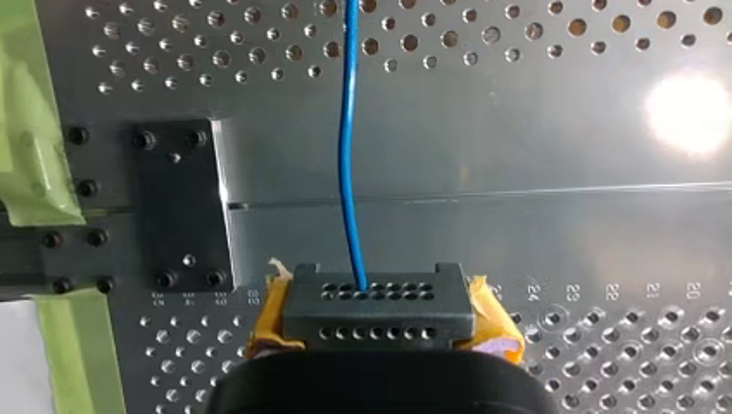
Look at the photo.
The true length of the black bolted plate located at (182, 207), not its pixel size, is 9.8 centimeters.
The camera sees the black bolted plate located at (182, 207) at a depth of 29.6 centimeters.
